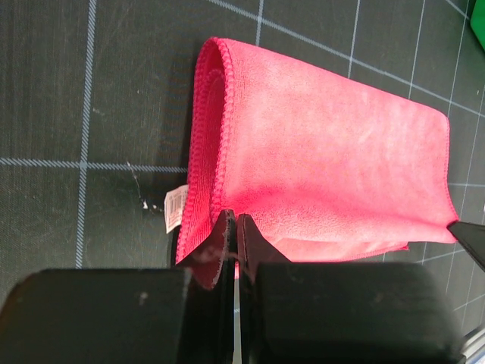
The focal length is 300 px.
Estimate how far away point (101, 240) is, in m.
0.169
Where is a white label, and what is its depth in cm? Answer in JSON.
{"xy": [176, 199], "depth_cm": 18.2}
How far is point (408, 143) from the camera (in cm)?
29.1
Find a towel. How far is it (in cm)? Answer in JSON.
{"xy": [334, 161], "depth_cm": 23.1}
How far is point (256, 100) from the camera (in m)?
0.180
